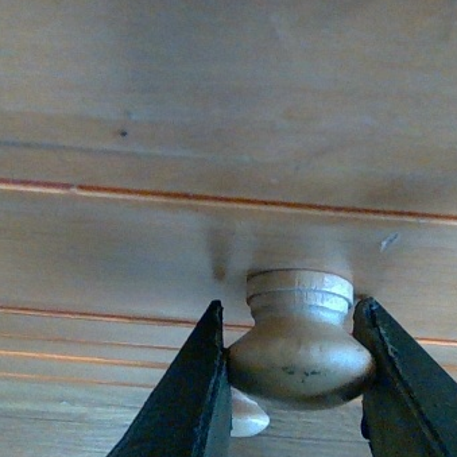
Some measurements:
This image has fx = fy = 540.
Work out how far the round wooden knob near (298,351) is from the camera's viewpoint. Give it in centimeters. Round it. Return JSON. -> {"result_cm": 8}
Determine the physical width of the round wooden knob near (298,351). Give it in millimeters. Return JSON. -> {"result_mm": 18}
